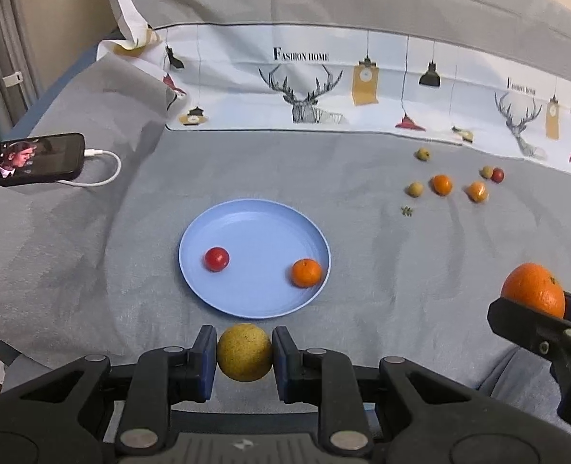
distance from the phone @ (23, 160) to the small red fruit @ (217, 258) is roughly 10.8 inches
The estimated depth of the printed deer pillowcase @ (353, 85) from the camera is 30.4 inches.
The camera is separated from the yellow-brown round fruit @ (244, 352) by 4.8 inches.
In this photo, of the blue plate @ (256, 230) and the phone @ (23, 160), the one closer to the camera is the phone.
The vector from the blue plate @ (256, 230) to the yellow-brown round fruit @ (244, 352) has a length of 15.4 inches.
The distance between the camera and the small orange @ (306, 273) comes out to 17.6 inches.
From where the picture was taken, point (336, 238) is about 20.8 inches away.
